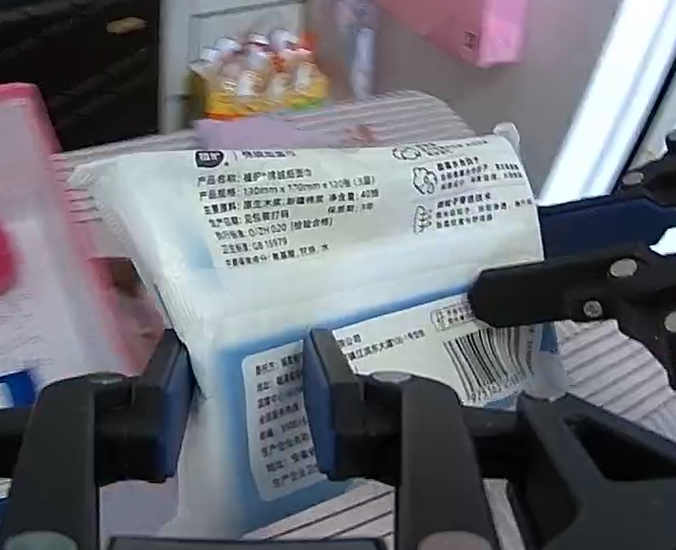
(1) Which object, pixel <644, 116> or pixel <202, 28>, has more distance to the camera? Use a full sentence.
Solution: Out of pixel <644, 116> and pixel <202, 28>, the one further from the camera is pixel <202, 28>.
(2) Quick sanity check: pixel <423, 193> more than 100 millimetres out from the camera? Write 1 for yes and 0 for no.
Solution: 1
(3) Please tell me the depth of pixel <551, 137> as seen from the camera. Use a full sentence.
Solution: The camera is separated from pixel <551, 137> by 1036 millimetres.
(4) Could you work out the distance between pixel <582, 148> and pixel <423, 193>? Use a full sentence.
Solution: As the crow flies, pixel <582, 148> to pixel <423, 193> is 921 millimetres.
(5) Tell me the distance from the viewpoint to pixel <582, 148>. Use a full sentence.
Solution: The range from the camera to pixel <582, 148> is 1033 millimetres.
